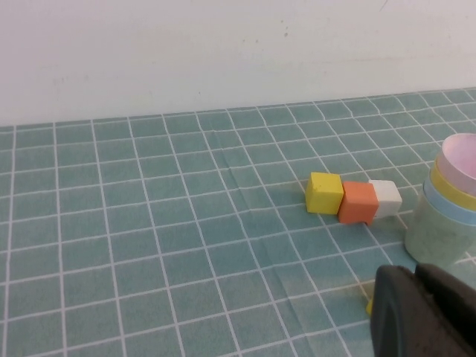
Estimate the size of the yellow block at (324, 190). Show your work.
True span ~ 4.8 cm
Endpoints: (324, 173), (324, 213)
Apparent span = 213 - 173 = 40 px
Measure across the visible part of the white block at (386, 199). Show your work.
True span ~ 4.3 cm
Endpoints: (383, 180), (389, 215)
Apparent span = sqrt((389 - 383)**2 + (215 - 180)**2) = 36 px
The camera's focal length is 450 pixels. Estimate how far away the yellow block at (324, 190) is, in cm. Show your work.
Distance = focal length * true span / apparent span = 450 * 4.8 / 40 = 54.0 cm
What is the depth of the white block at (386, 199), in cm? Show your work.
Distance = focal length * true span / apparent span = 450 * 4.3 / 36 = 53.8 cm
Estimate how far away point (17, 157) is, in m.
0.560
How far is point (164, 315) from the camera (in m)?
0.422
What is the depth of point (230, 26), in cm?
60.8
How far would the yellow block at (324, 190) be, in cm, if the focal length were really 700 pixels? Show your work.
Distance = focal length * true span / apparent span = 700 * 4.8 / 40 = 84.0 cm
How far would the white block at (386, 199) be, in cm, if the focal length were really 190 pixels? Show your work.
Distance = focal length * true span / apparent span = 190 * 4.3 / 36 = 22.7 cm
